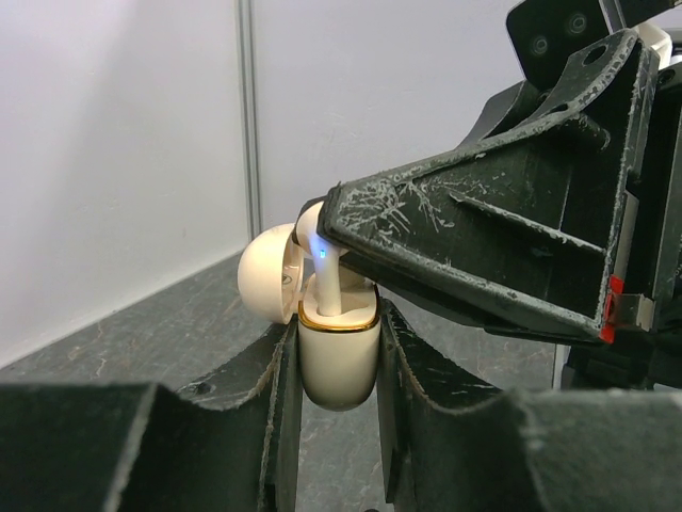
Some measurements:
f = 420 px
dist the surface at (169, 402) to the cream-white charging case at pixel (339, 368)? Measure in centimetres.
about 7.2 centimetres

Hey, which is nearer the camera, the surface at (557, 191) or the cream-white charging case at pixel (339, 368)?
the cream-white charging case at pixel (339, 368)

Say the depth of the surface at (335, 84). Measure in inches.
about 34.0 inches

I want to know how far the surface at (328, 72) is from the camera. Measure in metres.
about 0.861 metres

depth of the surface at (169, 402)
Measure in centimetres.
about 3.8 centimetres

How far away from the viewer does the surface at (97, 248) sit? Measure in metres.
about 0.719 metres

